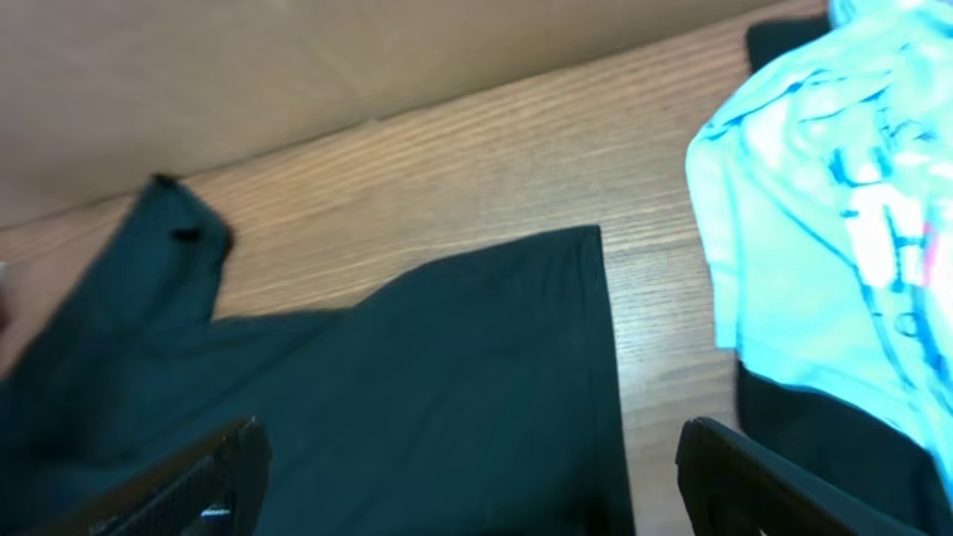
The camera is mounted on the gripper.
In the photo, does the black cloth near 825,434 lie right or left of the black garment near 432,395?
right
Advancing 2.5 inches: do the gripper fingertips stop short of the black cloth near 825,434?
yep
